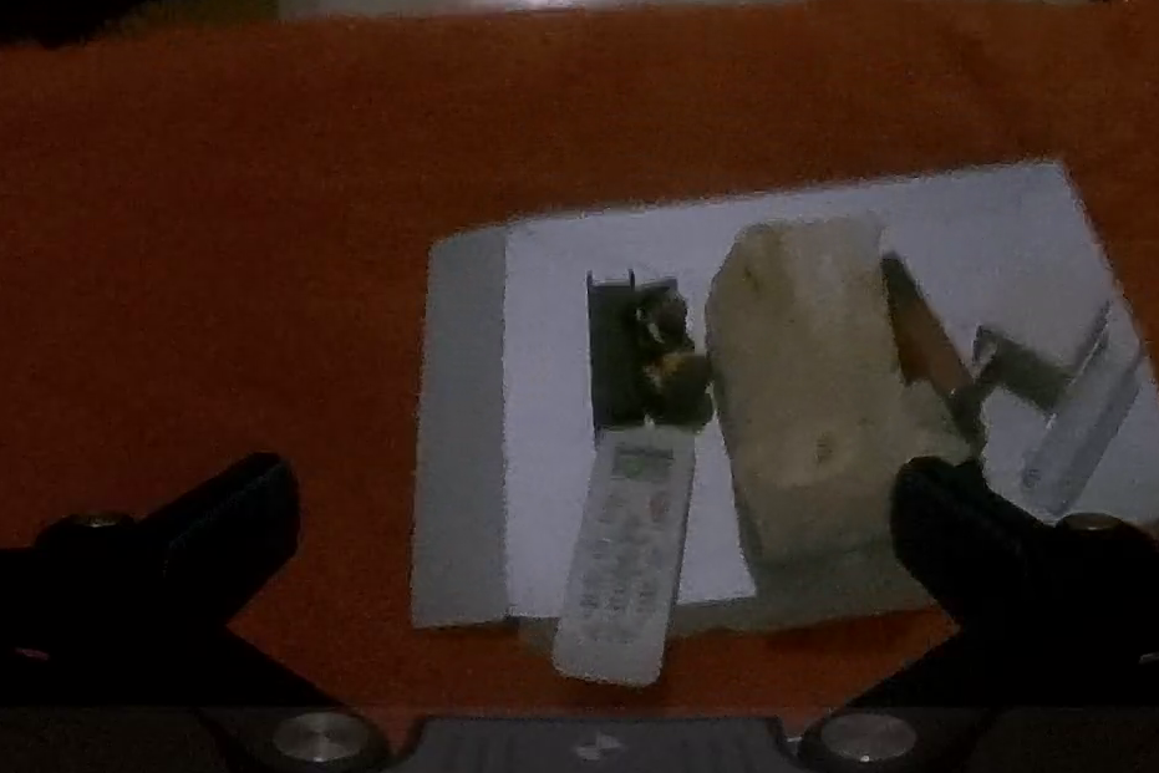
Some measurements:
To grasp the remote @ 615,599, the gripper must open about 5.0 centimeters.
The depth at the remote @ 615,599 is 40.8 centimeters.
